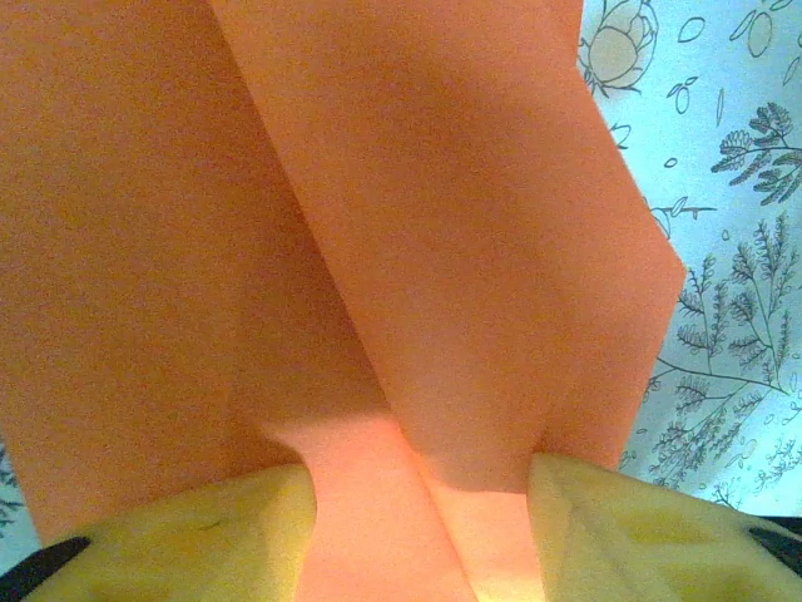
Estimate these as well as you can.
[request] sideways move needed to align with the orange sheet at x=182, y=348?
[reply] left: 0.034 m
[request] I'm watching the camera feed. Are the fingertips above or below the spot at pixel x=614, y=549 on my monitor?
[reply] above
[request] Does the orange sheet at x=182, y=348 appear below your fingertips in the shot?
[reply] no
